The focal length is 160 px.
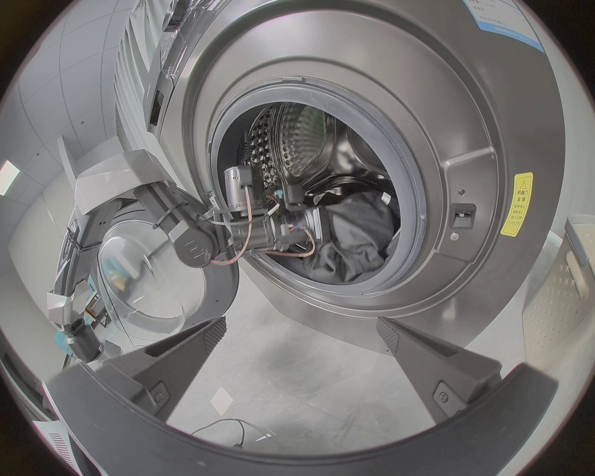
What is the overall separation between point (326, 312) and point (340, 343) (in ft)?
0.705

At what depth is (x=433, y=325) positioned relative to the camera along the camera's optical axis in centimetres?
18.8

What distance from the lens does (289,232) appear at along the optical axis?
0.227 meters

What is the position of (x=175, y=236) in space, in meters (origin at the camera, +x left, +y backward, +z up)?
(0.156, -0.176, 0.003)

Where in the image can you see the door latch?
[463, 215]

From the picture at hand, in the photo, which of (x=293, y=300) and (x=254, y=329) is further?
(x=254, y=329)

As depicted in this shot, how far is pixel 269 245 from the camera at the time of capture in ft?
0.731

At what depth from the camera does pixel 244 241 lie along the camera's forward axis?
20.7 cm

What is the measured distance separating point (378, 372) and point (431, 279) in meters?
0.393

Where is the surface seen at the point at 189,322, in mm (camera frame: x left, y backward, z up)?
(296, -359, -230)

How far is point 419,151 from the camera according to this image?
9.3cm

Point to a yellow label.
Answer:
[517,204]

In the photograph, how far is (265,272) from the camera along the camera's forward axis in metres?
0.404

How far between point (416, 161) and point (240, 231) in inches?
7.92

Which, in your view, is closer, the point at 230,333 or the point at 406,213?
the point at 406,213

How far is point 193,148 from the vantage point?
0.234 m

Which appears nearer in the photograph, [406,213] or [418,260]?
[406,213]

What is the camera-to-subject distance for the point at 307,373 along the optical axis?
0.421 metres

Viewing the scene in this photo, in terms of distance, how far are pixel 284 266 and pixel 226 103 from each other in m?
0.304
